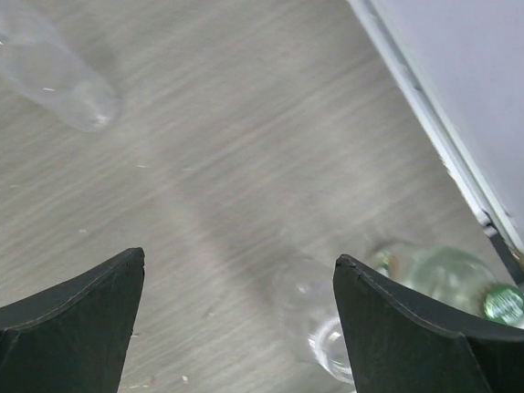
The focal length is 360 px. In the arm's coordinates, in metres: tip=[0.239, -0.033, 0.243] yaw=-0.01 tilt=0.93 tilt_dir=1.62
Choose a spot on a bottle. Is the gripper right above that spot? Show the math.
Bottle: at (9, 36)
Spot straight below the gripper: (254, 247)
Offset right in the image ≈ -0.152 m
Offset up in the image ≈ 0.137 m
Image right, in the arm's axes = (cos(yaw), sin(yaw)) = (cos(-0.01), sin(-0.01)) = (1.000, -0.010)
Image up, in the arm's axes = (-sin(yaw), cos(yaw)) = (0.010, 1.000)
Move = offset right × image right + offset up × image up = -0.152 × (1.000, -0.010) + 0.137 × (0.010, 1.000) = (-0.151, 0.139) m
Target = tip + move = (0.239, -0.033) + (-0.151, 0.139) = (0.088, 0.106) m
Length of the move = √((-0.151)² + 0.139²) = 0.205 m
Lined up (within 0.02 m)? 0.205 ≥ 0.02, so no
